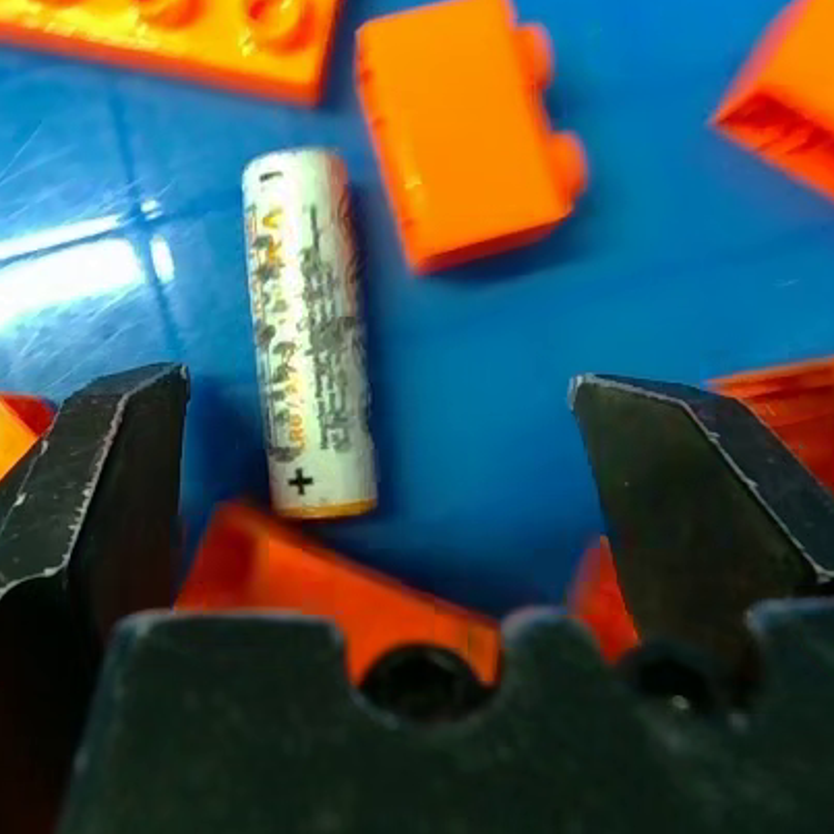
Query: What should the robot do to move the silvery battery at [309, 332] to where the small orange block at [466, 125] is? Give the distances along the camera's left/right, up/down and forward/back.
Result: 1.9 centimetres to the right; 2.5 centimetres up; 0.1 centimetres back.
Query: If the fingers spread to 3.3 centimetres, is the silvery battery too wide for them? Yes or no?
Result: No.
